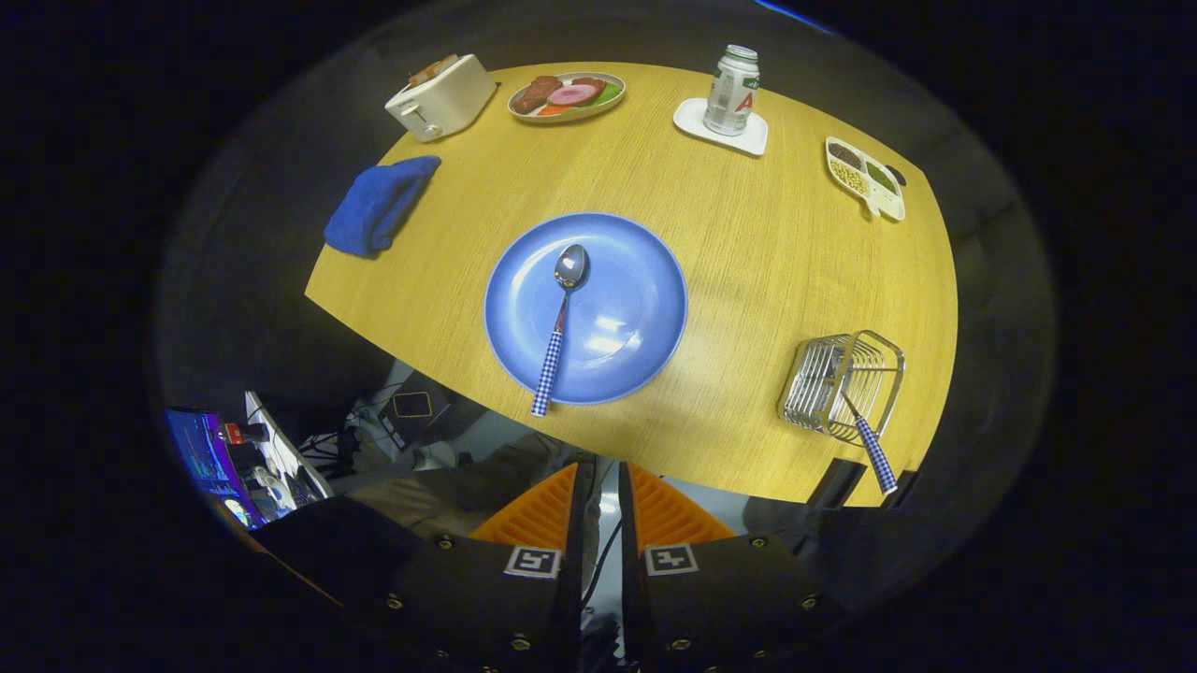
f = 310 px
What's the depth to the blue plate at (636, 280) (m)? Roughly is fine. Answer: Roughly 0.30 metres.
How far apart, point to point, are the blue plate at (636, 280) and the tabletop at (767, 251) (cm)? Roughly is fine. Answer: Roughly 16 centimetres.
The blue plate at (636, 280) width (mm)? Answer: Roughly 199 millimetres.
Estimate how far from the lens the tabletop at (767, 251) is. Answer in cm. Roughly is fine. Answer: Roughly 30 centimetres.
